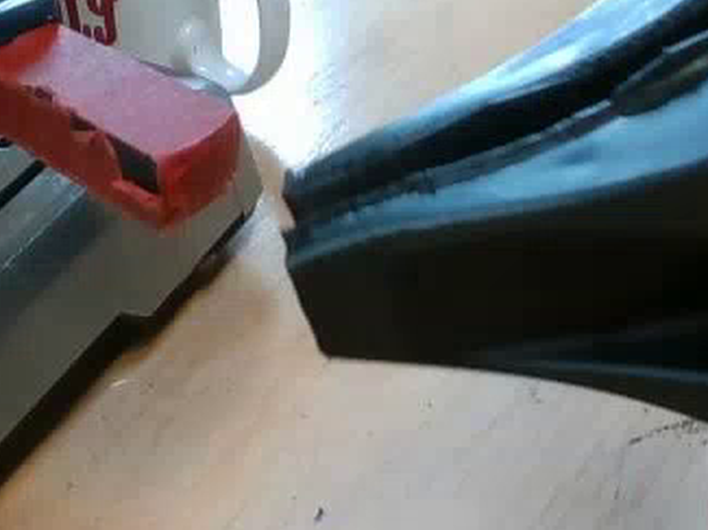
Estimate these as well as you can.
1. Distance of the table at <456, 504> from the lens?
The table at <456, 504> sits about 35.0 cm away.
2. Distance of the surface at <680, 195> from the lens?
The surface at <680, 195> sits about 15.3 cm away.
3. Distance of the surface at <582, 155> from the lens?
The surface at <582, 155> sits about 16.5 cm away.
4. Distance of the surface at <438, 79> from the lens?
The surface at <438, 79> sits about 51.1 cm away.
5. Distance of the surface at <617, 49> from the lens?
The surface at <617, 49> sits about 17.7 cm away.
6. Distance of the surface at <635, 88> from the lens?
The surface at <635, 88> sits about 17.3 cm away.
